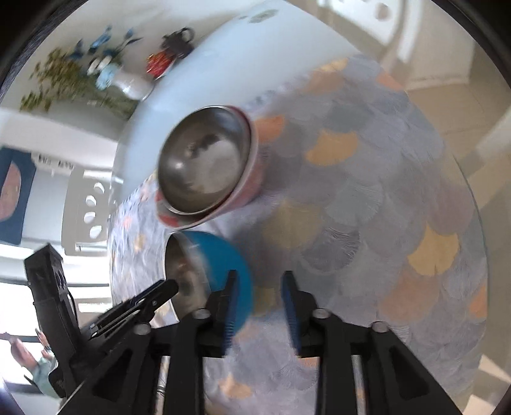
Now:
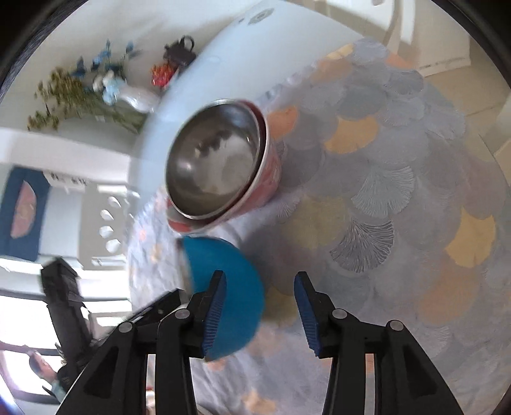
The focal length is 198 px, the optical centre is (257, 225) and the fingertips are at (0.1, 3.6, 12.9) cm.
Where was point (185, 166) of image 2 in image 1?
[175, 164]
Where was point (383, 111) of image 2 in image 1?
[365, 128]
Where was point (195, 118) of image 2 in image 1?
[188, 118]
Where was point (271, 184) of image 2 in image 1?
[254, 187]
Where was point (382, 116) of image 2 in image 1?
[363, 134]
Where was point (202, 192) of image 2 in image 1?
[190, 190]
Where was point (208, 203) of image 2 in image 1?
[196, 201]
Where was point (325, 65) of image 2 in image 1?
[317, 77]
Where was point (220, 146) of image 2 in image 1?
[210, 148]
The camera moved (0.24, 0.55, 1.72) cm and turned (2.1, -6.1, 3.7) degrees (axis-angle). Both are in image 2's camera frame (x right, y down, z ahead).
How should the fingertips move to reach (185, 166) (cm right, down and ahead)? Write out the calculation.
Same point in image 1: (175, 164)
Lens distortion: too large to triangulate
Depth by eye ≈ 19.0 cm
Right of the camera ≈ -7.5 cm
Down from the camera ≈ -6.2 cm
Offset = (right, down, depth) − fingertips = (-7.5, -6.2, 19.0) − (0.1, 3.6, 12.9) = (-7.6, -9.8, 6.1) cm
If I closed now, would that point be between the fingertips? no
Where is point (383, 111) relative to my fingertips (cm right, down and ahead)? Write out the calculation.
Same point in image 1: (365, 128)
Lens distortion: too large to triangulate
Depth by eye ≈ 11.2 cm
Right of the camera ≈ 9.9 cm
Down from the camera ≈ -9.0 cm
Offset = (right, down, depth) − fingertips = (9.9, -9.0, 11.2) − (0.1, 3.6, 12.9) = (9.8, -12.6, -1.7) cm
If I closed now, would that point be between the fingertips? no
